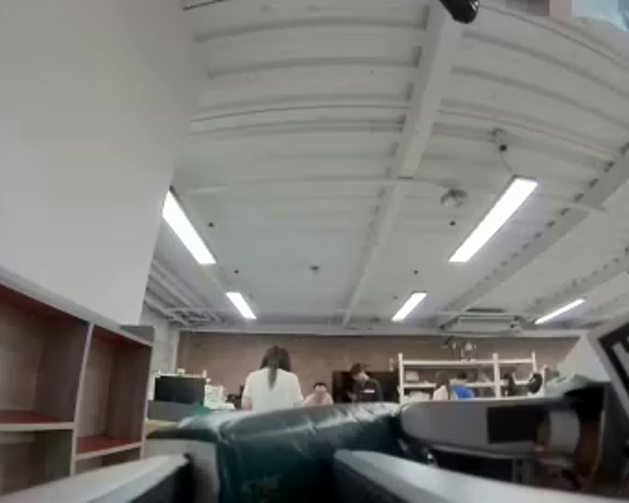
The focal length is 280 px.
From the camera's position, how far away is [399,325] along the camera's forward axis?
17.436 feet

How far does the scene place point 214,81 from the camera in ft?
5.35

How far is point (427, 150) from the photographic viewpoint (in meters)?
2.17

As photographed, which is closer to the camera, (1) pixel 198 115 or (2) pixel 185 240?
(1) pixel 198 115

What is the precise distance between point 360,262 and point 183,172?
239.5cm

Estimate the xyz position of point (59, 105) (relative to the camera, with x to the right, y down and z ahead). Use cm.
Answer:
(-58.1, -40.0, 49.3)

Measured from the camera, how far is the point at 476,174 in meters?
2.33

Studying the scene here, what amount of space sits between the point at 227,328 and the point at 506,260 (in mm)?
4629

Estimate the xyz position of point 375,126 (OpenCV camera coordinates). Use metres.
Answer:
(0.442, -0.895, 2.003)

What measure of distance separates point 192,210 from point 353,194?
1.57 meters

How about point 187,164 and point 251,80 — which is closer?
point 251,80

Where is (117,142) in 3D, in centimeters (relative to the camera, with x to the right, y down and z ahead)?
(-58.8, -37.4, 73.6)

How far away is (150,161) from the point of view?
3.096ft

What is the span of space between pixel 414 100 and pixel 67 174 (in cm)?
184.6

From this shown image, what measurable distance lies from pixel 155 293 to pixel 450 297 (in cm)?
505.5

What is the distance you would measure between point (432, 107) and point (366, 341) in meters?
4.32

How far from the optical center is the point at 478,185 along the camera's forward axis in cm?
244.5

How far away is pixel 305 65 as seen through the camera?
5.269ft

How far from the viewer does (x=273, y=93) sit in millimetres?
1751

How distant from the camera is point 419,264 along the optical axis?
3.70 meters

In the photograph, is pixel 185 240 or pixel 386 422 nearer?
pixel 386 422

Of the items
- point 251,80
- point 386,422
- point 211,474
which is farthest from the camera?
point 251,80

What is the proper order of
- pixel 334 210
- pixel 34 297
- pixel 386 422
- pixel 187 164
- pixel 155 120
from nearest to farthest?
pixel 386 422, pixel 34 297, pixel 155 120, pixel 187 164, pixel 334 210
